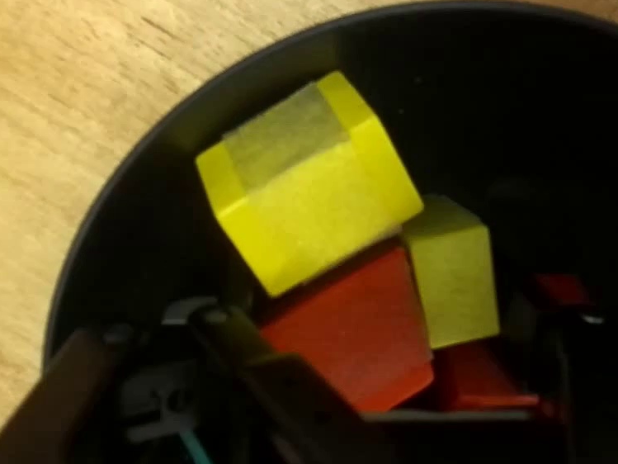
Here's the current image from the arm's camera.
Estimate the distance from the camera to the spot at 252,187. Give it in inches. 5.0 inches
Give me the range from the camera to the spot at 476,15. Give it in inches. 4.5 inches
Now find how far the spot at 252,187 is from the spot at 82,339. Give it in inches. 1.8 inches
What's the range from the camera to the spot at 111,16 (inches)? 6.9 inches
